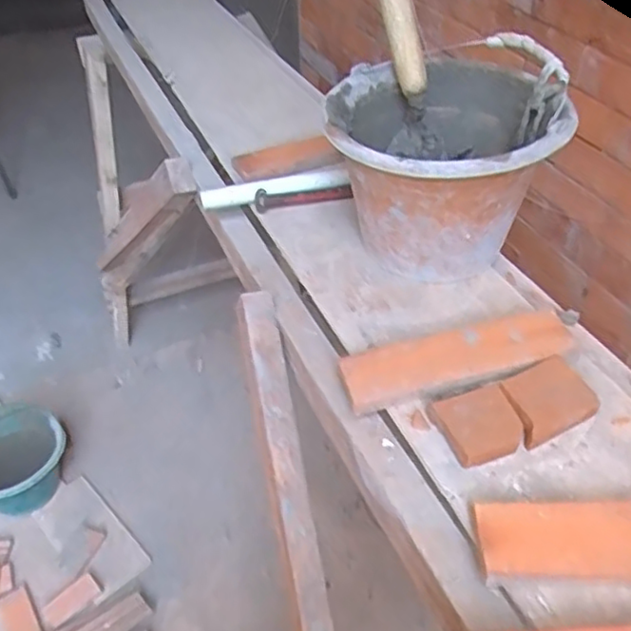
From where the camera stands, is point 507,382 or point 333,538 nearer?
point 507,382

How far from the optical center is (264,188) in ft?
2.73

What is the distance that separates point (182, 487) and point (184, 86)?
3.316ft

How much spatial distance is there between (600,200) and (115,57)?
1.00 meters

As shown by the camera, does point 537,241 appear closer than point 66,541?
Yes

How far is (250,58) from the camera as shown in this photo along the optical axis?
3.752 feet

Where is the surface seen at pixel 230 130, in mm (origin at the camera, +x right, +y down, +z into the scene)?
(-138, -299, 1063)

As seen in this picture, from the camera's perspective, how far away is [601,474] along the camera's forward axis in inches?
21.08

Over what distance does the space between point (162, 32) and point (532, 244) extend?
80.2cm

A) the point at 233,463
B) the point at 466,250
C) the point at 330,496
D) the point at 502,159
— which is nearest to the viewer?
the point at 502,159

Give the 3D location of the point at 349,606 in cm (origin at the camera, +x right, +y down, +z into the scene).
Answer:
(7.4, 63.5, 143.1)

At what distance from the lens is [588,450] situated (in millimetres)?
554

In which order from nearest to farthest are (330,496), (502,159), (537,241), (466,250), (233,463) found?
1. (502,159)
2. (466,250)
3. (537,241)
4. (330,496)
5. (233,463)

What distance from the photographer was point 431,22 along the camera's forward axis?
1.22m

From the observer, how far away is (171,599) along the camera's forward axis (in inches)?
56.13

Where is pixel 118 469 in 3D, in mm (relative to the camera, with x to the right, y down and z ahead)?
(-526, 412, 1752)

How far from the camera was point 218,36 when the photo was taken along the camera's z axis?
119.2 centimetres

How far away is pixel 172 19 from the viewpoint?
1.28 meters

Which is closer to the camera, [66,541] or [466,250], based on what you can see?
[466,250]

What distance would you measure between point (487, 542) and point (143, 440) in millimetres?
1444

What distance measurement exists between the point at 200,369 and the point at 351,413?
4.313 ft

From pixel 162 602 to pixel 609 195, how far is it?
1.20m

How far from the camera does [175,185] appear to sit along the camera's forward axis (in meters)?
0.93
